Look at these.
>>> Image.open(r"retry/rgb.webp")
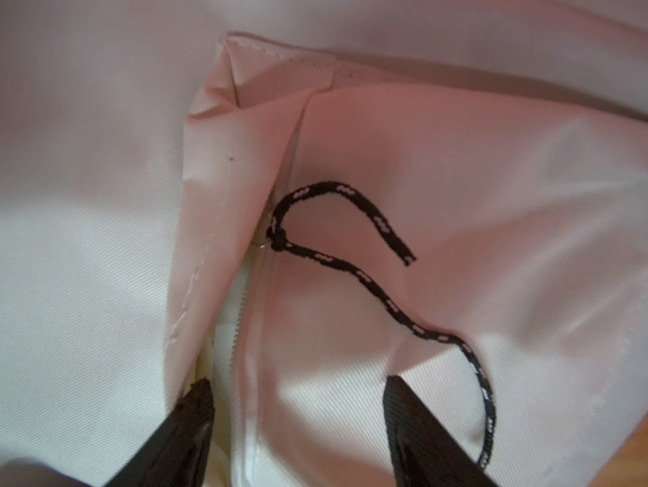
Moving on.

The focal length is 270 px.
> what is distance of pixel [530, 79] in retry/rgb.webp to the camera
0.116 metres
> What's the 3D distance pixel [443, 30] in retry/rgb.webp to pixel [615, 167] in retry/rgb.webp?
0.080 metres
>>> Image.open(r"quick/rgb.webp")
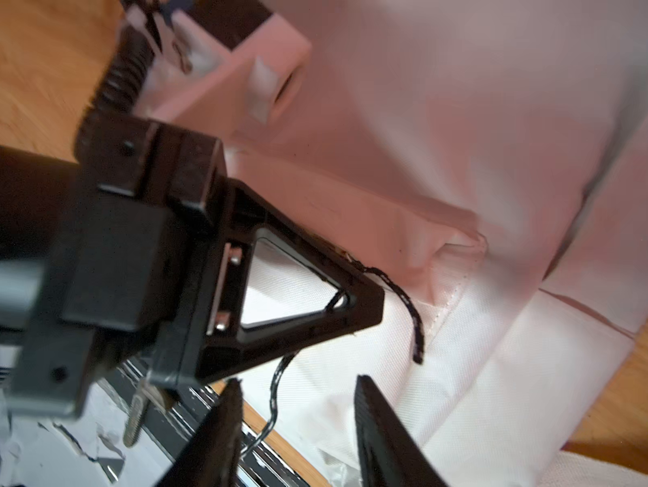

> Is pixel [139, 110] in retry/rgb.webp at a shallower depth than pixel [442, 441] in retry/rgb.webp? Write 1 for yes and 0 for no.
0
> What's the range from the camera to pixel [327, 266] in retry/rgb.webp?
0.116 metres
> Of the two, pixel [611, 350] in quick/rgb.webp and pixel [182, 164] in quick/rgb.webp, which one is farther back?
pixel [611, 350] in quick/rgb.webp
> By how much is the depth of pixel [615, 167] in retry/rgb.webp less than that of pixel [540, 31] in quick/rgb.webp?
0.030 metres
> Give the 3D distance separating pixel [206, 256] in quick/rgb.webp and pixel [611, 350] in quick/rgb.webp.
0.192 metres
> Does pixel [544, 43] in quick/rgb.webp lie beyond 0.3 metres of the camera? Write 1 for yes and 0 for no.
0
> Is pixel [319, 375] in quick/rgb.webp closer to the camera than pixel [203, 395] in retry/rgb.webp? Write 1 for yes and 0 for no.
0
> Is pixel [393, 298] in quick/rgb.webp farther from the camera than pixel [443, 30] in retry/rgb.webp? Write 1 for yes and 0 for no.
1
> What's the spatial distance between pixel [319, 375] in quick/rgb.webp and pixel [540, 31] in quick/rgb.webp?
0.206 metres
